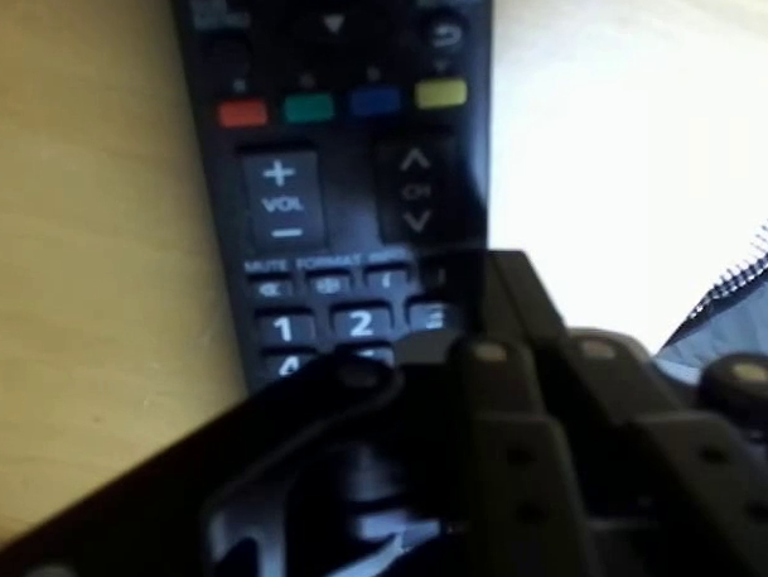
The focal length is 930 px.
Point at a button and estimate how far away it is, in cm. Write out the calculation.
Position in the image: (280, 172)
Opposite edges: (247, 205), (321, 197)
Span in the image = √((321 - 247)² + (205 - 197)²) = 74 px
Actual span ≈ 1.3 cm
Distance = focal length · actual span / span in the image = 930 · 1.3 / 74 = 16.3 cm
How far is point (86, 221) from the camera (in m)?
0.186
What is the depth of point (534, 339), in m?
0.136
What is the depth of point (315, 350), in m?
0.179
